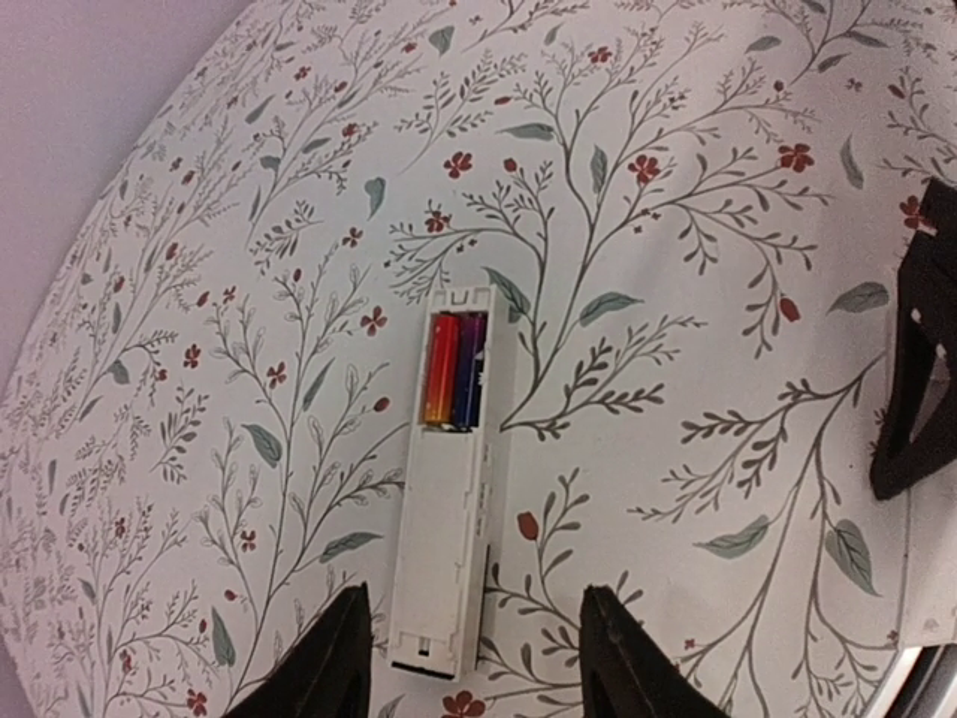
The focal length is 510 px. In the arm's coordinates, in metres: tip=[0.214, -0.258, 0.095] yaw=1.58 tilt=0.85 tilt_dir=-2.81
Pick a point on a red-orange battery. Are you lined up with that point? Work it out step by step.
Red-orange battery: at (443, 355)
Where the gripper would land if lowered vertically: (560, 571)
Gap right in the picture ≈ -0.038 m
Gap up in the picture ≈ 0.082 m
Picture right, in the arm's axes = (cos(yaw), sin(yaw)) = (cos(1.58), sin(1.58)) = (-0.009, 1.000)
Picture up, in the arm's axes = (-sin(yaw), cos(yaw)) = (-1.000, -0.009)
Move = gap right × picture right + gap up × picture up = -0.038 × (-0.009, 1.000) + 0.082 × (-1.000, -0.009) = (-0.082, -0.039) m
New position = tip + move = (0.214, -0.258) + (-0.082, -0.039) = (0.132, -0.297) m
Length of the move = √((-0.082)² + (-0.039)²) = 0.091 m
Lined up (within 0.02 m)? 0.091 ≥ 0.02, so no
